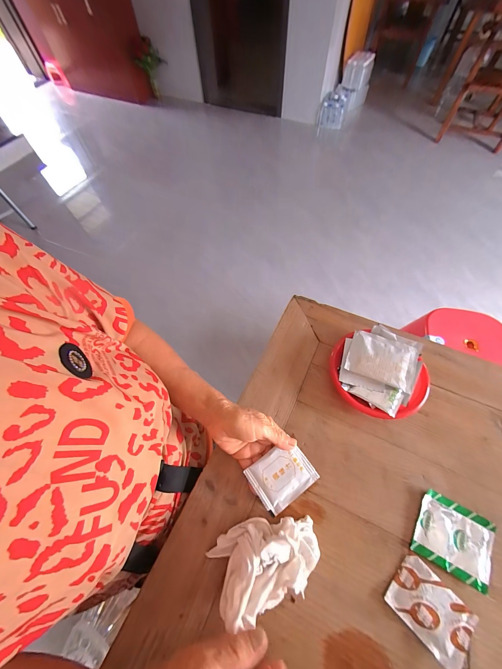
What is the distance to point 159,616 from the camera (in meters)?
0.277

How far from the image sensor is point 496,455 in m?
0.342

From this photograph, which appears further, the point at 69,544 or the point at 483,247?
the point at 483,247

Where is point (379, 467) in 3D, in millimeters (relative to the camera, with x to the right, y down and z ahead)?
(178, 184, 342)

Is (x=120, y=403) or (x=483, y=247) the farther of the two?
(x=483, y=247)

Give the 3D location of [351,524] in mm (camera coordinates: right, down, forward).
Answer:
(127, 240, 312)

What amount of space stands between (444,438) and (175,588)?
40.2cm

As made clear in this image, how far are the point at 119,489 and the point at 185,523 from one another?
130 millimetres

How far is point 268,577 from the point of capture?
0.267m

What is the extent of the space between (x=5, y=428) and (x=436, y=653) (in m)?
0.445

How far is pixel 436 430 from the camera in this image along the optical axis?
14.17 inches

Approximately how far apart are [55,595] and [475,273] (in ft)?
6.849

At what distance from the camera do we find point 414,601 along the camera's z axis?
27.0 centimetres

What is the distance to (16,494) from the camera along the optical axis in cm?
15.8

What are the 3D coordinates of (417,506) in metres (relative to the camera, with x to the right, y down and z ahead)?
(0.213, 0.219, 0.316)

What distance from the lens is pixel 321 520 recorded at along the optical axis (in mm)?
315

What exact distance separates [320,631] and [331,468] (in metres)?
0.159

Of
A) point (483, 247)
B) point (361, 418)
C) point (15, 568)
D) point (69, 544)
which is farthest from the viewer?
point (483, 247)

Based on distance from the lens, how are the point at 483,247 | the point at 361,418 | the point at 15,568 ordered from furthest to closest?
the point at 483,247
the point at 361,418
the point at 15,568

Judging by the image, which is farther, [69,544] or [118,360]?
[118,360]

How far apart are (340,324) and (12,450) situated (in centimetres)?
43.9

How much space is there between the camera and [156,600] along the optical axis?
0.285 meters

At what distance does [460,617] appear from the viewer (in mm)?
264
